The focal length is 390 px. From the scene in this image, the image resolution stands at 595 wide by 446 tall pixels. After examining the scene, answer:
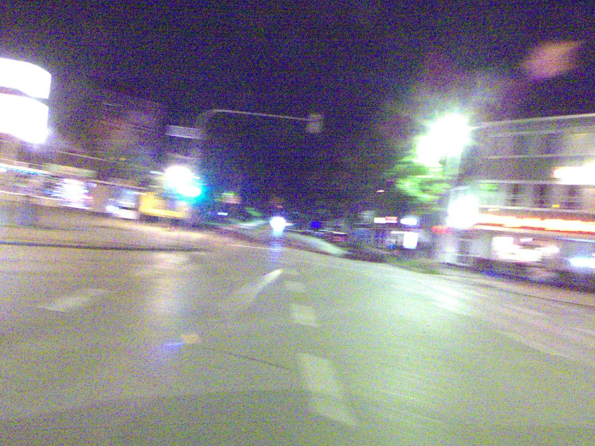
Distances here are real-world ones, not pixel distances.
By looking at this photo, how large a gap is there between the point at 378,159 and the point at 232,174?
24231 millimetres

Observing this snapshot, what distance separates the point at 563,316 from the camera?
1221 cm

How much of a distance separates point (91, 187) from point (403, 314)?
1334 inches

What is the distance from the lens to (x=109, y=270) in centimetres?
871

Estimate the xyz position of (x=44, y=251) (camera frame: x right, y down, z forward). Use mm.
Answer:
(-6254, 685, 10067)

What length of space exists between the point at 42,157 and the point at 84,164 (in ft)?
9.43

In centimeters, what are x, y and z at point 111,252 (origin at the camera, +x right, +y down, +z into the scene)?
(-539, 85, 1165)

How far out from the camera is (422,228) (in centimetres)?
3699

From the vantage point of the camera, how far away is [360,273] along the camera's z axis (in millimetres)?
16838

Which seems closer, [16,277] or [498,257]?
[16,277]

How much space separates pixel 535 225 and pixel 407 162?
8862mm

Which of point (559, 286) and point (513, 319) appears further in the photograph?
point (559, 286)

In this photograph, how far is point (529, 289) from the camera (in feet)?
63.4

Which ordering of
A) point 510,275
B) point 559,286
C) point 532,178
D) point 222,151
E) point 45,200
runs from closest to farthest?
point 559,286 < point 532,178 < point 510,275 < point 45,200 < point 222,151

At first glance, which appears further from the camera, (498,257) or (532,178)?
(498,257)

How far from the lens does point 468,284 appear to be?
18.7 meters

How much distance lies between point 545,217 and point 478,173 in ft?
17.0

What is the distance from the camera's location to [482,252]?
27.8 meters

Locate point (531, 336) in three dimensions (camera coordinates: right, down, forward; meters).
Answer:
(5.12, 2.40, 8.06)

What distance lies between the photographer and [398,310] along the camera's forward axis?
28.4ft

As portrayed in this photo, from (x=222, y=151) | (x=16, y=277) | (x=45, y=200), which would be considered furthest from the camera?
(x=222, y=151)

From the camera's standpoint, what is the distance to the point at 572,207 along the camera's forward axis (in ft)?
86.6

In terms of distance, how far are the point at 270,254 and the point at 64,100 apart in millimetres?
19203
